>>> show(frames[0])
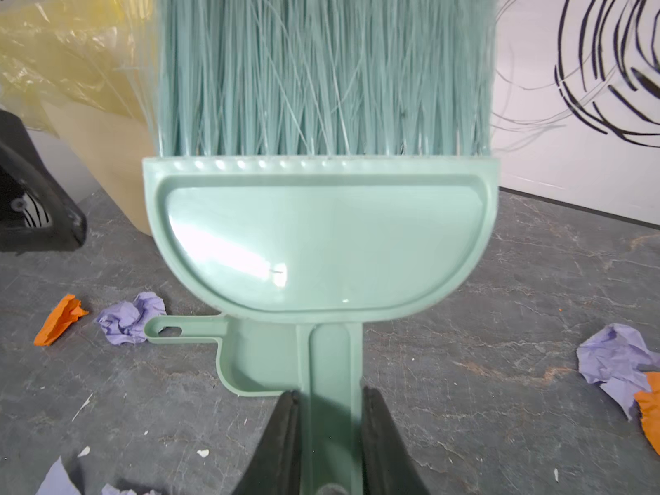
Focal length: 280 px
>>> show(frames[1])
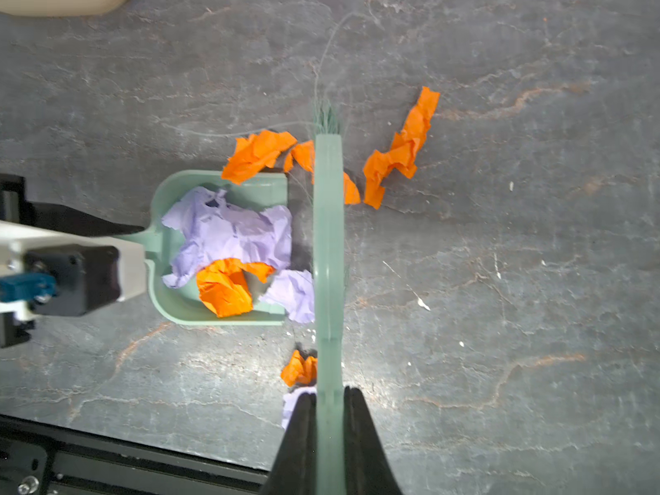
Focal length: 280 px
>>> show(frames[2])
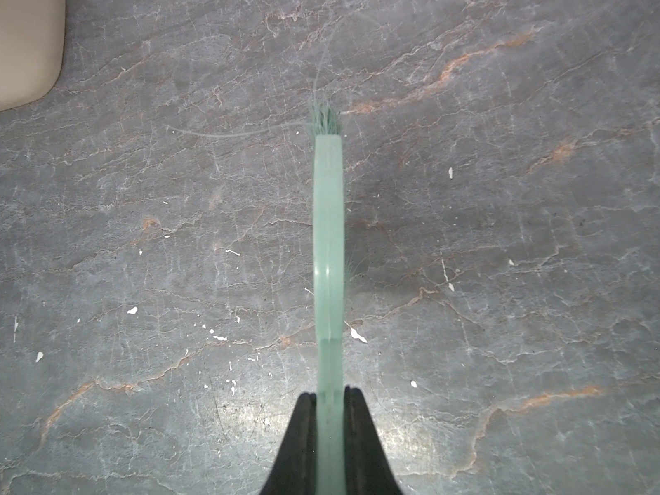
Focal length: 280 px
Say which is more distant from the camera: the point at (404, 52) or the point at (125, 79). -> The point at (125, 79)
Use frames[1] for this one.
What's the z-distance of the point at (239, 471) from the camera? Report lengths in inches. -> 11.2 inches
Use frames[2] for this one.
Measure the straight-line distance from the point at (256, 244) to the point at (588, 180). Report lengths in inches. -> 10.8 inches
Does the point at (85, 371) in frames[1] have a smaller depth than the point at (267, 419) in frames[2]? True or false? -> False
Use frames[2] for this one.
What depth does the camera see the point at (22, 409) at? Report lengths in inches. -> 11.0 inches
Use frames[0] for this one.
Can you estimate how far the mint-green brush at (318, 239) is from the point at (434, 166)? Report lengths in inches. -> 1.8 inches
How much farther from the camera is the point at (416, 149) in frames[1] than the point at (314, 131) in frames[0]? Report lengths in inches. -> 7.6 inches
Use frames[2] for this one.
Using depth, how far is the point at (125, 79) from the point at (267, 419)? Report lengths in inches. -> 14.6 inches
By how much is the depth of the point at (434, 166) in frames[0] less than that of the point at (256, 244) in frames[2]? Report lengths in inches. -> 6.5 inches
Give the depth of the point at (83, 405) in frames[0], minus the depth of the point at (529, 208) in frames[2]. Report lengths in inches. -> 2.9 inches
